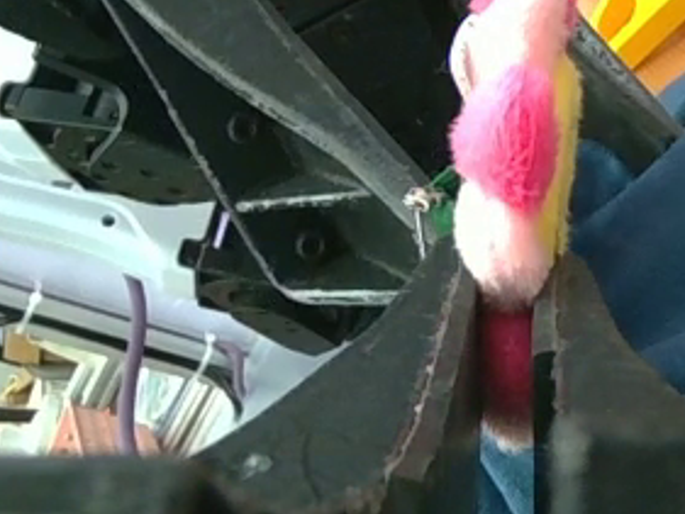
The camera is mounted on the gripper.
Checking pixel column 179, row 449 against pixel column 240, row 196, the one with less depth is pixel column 240, row 196.
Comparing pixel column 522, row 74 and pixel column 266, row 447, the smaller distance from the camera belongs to pixel column 266, row 447.
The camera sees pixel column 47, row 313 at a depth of 87.6 centimetres.
